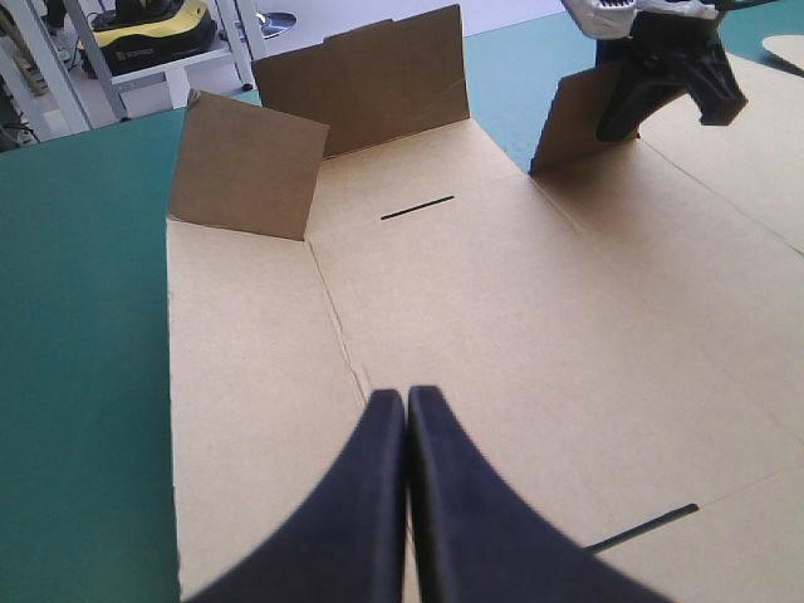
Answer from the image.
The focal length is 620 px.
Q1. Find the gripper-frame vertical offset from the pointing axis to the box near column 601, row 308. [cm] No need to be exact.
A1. 8 cm down

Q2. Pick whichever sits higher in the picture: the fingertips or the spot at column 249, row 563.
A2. the fingertips

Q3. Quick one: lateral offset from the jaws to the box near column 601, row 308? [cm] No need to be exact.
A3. 12 cm right

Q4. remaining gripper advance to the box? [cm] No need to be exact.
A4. 23 cm

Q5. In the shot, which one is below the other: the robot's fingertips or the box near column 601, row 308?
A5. the robot's fingertips

